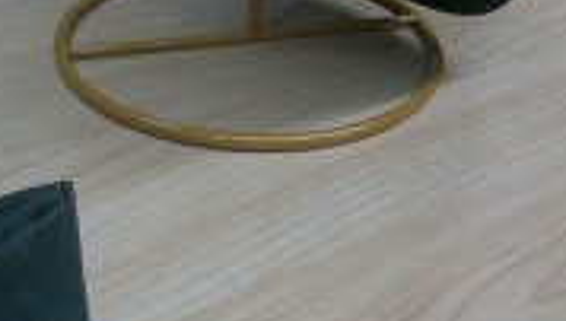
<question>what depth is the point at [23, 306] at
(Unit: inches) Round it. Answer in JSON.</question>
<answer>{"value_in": 3}</answer>
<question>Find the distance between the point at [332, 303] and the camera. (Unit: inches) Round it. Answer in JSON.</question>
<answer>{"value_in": 7}</answer>
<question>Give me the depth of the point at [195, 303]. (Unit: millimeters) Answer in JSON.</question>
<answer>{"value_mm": 182}</answer>
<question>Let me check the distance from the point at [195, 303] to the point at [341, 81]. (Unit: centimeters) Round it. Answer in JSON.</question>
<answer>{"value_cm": 13}</answer>
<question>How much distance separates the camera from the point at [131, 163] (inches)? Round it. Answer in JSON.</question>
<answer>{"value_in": 9}</answer>
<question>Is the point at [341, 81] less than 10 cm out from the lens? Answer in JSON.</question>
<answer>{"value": false}</answer>
